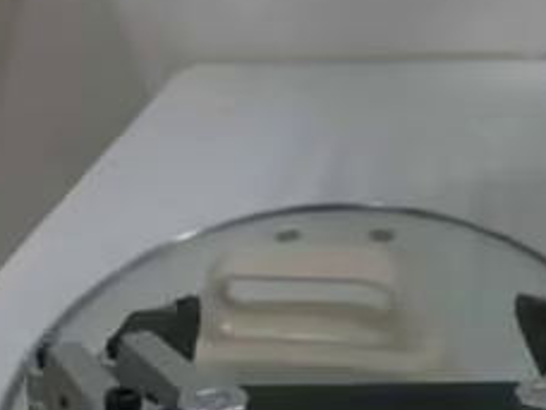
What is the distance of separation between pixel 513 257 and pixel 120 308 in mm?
209

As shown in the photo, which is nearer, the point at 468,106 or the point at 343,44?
the point at 468,106

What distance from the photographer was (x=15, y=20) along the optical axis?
0.757 m

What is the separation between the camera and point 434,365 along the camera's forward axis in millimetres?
335

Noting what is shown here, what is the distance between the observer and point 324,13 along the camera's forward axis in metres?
0.680

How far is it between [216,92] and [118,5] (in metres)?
0.144

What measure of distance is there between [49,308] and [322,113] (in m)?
0.258

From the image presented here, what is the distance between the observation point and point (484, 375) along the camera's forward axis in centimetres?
35.4

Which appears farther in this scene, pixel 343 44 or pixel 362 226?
pixel 343 44

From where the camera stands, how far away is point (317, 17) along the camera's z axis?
26.90 inches

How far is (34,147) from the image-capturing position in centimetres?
82.7

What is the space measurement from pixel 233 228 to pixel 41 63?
0.392 meters

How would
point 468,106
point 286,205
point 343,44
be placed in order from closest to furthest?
point 286,205
point 468,106
point 343,44

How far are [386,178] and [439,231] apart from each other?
0.261 feet

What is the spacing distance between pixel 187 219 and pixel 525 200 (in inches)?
8.19

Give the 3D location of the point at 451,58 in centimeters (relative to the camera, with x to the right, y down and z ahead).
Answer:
(15.5, -12.6, 66.5)

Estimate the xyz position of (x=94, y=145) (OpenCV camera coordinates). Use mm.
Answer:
(-179, -62, 807)

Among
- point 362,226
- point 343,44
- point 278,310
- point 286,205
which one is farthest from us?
point 343,44

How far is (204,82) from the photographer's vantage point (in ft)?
2.255

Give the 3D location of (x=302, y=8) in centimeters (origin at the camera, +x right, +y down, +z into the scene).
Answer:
(2.7, -17.4, 68.3)

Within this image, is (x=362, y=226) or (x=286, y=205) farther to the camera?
(x=286, y=205)

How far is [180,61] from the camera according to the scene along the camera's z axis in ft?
2.418

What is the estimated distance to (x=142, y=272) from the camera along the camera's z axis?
1.489 feet
